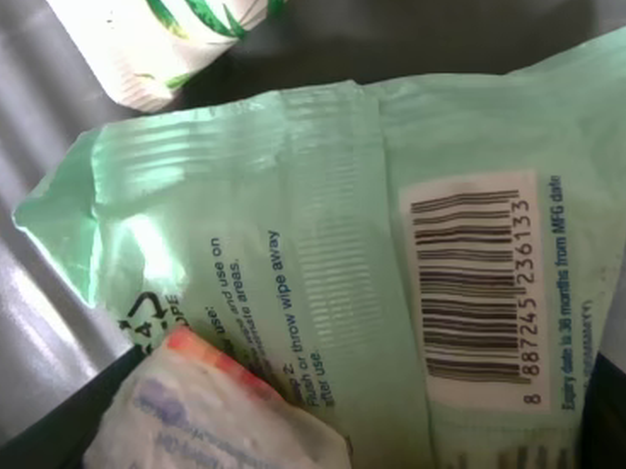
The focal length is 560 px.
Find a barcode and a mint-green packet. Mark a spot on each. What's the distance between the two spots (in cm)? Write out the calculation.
Barcode: pixel (473, 224), depth ≈ 6.2 cm
Mint-green packet: pixel (370, 229), depth ≈ 6.4 cm
Difference in the image plane ≈ 1.1 cm
Depth difference = 6.4 - 6.2 = 0.2 cm
Total distance = √(difference in the image plane² + depth difference²) = √(1.1² + 0.2²) = 1.1 cm
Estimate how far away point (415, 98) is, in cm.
6.9
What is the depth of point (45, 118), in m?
0.096
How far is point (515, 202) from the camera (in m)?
0.061
